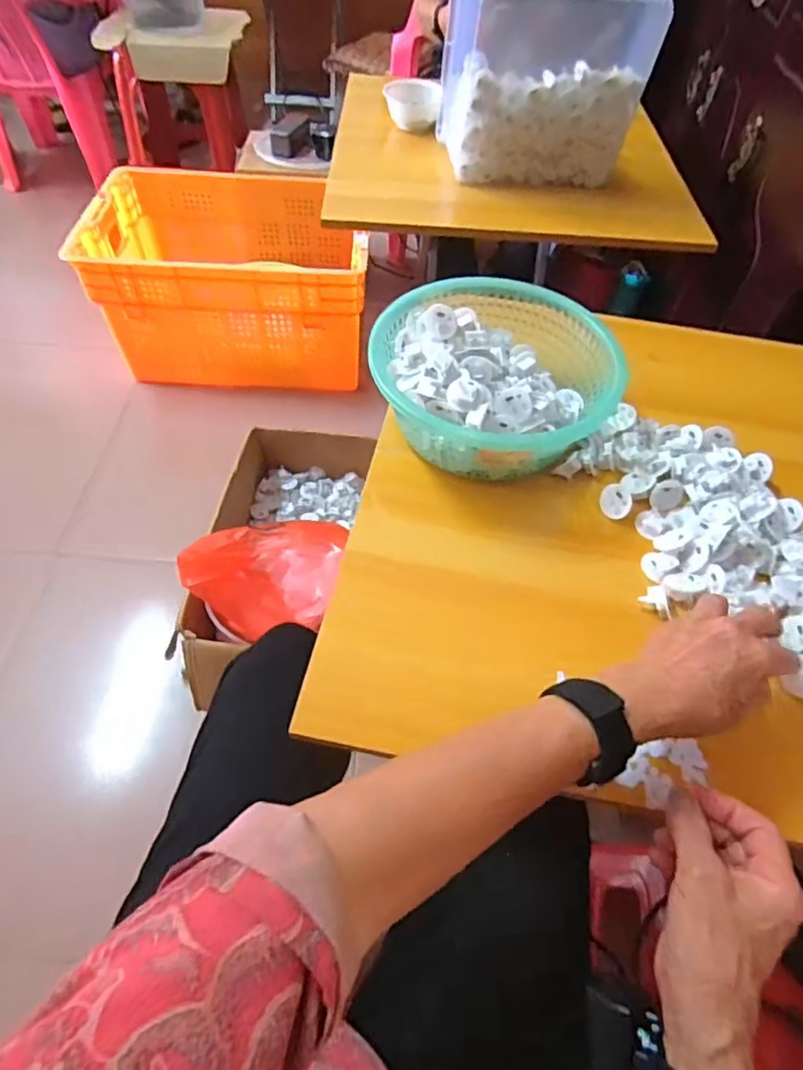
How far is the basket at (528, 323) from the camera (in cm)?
60.1
